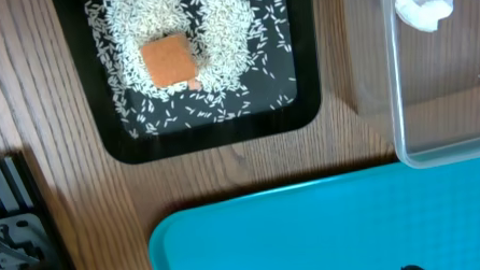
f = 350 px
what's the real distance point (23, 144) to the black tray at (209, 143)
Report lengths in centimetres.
Approx. 17.3 cm.
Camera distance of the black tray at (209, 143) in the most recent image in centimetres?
Approx. 32.3 cm.
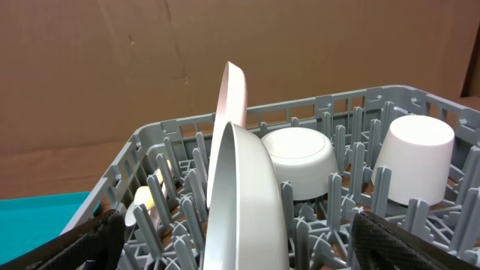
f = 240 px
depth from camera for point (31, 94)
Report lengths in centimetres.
Approx. 62.1 cm.
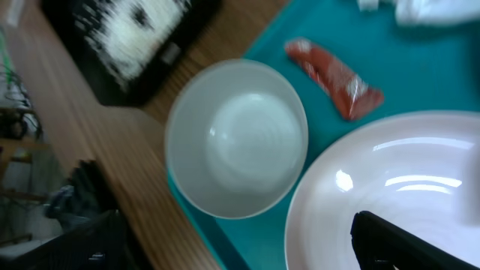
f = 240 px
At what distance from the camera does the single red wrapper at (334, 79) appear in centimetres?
Approx. 19.3 cm.
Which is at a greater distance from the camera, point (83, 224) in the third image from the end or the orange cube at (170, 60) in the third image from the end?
Point (83, 224) in the third image from the end.
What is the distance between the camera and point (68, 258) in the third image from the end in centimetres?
Approx. 35.8 cm.
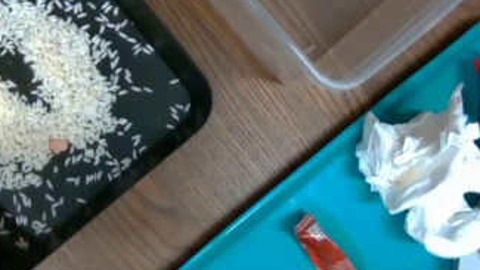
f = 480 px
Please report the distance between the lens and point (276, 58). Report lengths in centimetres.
Approx. 33.7 cm.
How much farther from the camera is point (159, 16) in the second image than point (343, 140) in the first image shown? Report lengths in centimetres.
17.9 cm.
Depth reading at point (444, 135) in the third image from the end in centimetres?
Approx. 24.7 cm.
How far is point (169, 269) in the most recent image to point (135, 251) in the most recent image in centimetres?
Approx. 2.8 cm.
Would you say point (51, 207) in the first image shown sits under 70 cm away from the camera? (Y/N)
Y.
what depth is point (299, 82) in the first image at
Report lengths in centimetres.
Approx. 32.6 cm.
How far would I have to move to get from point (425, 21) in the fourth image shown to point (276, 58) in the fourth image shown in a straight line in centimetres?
Approx. 10.3 cm.
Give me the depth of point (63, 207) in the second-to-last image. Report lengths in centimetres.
Approx. 30.4 cm.
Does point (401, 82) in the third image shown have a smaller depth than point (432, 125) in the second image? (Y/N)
Y.
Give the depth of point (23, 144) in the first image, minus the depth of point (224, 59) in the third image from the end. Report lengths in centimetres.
-25.6 cm.
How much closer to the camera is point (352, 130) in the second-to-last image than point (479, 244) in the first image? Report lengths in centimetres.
22.3 cm.
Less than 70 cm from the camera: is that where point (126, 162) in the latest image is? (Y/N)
Y.
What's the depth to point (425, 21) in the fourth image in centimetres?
Approx. 26.4 cm.
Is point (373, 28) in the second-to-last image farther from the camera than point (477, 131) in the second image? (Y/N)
N.
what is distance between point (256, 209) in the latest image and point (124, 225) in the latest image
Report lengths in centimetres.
Approx. 9.5 cm.
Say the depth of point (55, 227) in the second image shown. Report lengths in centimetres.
Approx. 37.8 cm.
